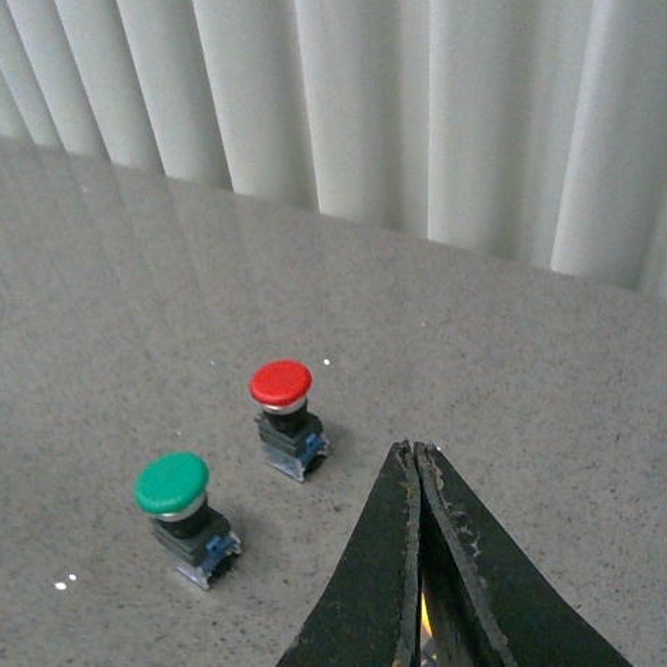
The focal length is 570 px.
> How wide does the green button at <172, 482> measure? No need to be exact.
4 cm
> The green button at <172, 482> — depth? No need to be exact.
29 cm
